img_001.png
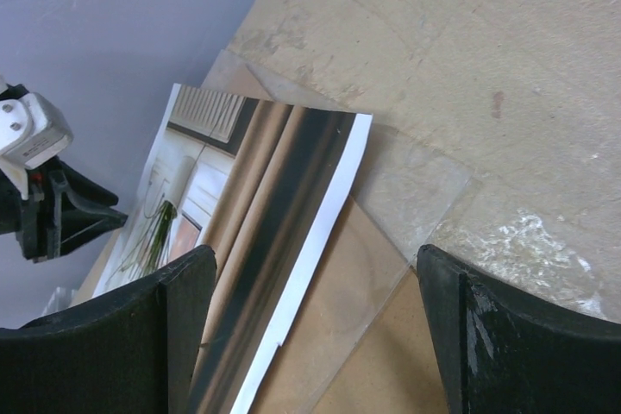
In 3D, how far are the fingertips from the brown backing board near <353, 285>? 35mm
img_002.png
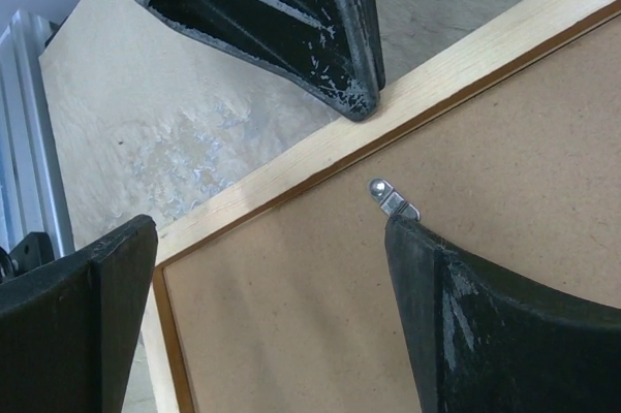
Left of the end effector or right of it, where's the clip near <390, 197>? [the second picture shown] right
